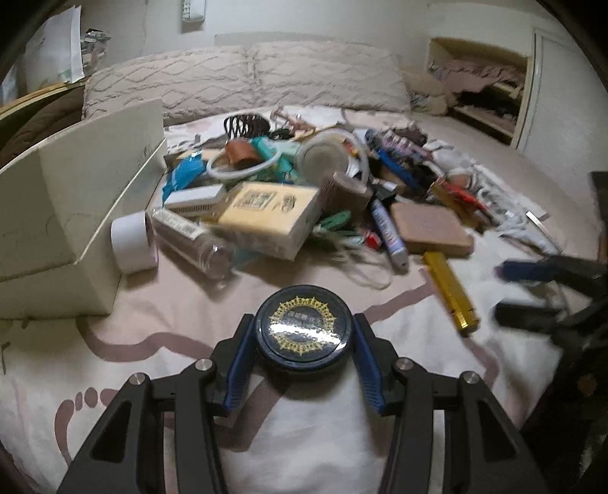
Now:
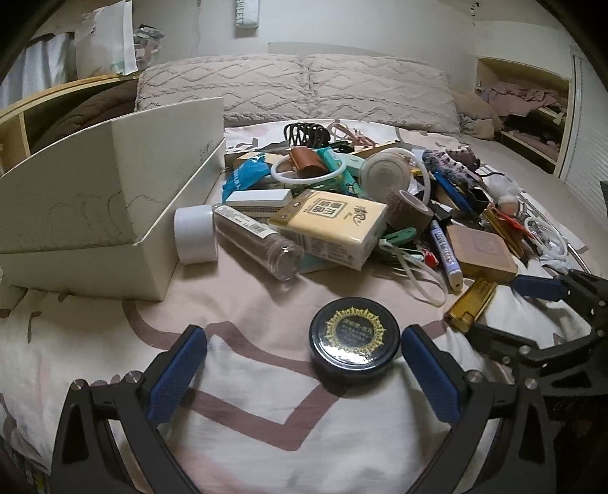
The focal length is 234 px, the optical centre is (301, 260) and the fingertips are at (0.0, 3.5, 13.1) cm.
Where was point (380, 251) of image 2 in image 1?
[315, 238]
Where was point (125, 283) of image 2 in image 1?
[73, 302]
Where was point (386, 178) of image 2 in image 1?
[322, 161]
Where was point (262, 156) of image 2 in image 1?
[198, 154]
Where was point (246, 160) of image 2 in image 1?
[183, 159]
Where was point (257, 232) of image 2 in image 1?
[188, 234]
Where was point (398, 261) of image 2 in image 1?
[334, 246]
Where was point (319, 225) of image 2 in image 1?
[248, 219]
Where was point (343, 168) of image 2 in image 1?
[278, 156]
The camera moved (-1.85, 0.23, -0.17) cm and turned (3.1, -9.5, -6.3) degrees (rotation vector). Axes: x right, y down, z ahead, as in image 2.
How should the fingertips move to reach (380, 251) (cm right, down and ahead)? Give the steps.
Match in image 1: (315, 238)
Lens distortion: too large to triangulate
Depth ≈ 16.2 cm
Right of the camera ≈ 5.7 cm
Down from the camera ≈ -0.7 cm
Offset = (right, down, depth) - fingertips = (5.7, -0.7, 16.2) - (0.0, 3.5, 13.1) = (5.7, -4.2, 3.1) cm
If I closed now, would that point be between the fingertips? no
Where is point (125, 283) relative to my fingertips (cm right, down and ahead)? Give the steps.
Match in image 1: (73, 302)
Lens distortion: too large to triangulate
Depth ≈ 12.4 cm
Right of the camera ≈ -11.9 cm
Down from the camera ≈ 1.6 cm
Offset = (right, down, depth) - fingertips = (-11.9, 1.6, 12.4) - (0.0, 3.5, 13.1) = (-11.9, -1.9, -0.7) cm
If I closed now, would that point be between the fingertips? no
